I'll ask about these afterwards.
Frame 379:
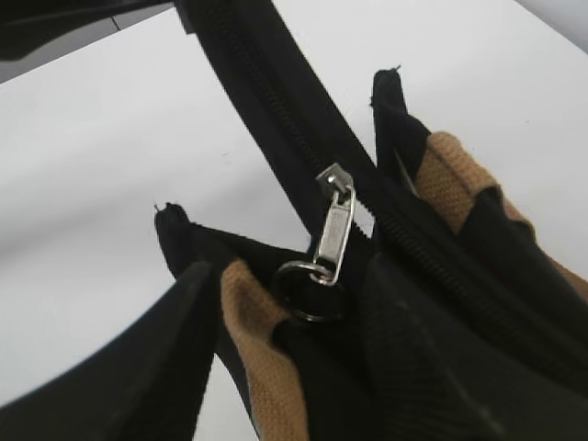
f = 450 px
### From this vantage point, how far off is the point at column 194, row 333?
0.097 meters

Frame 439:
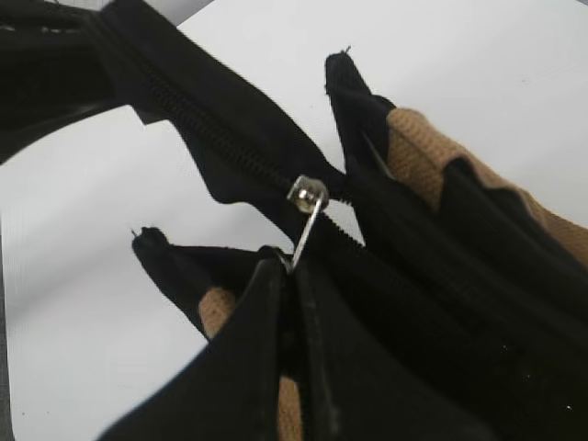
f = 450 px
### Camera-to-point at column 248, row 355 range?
0.076 meters

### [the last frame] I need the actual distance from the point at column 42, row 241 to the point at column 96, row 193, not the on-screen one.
0.068 meters

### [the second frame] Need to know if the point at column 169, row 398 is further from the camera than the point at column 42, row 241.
nope

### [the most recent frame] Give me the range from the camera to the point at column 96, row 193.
0.441 meters

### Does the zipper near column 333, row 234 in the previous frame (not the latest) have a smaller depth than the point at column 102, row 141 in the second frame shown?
yep

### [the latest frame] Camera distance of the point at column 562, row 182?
0.277 meters

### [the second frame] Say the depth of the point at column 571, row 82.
0.309 meters

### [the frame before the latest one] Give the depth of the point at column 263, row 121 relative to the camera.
0.124 meters

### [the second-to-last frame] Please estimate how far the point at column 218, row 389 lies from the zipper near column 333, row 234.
0.192 meters

